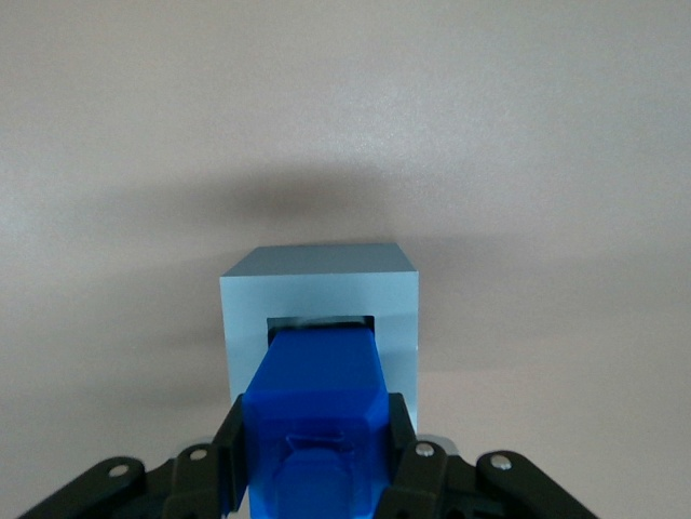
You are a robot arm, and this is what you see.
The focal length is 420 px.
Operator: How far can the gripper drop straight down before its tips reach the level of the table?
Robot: The drop is 0.124 m.
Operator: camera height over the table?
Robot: The camera is at 0.266 m.
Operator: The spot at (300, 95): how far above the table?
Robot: Its height is 0.000 m.
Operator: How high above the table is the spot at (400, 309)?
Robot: Its height is 0.076 m.
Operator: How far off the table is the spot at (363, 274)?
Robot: It's 0.076 m up.
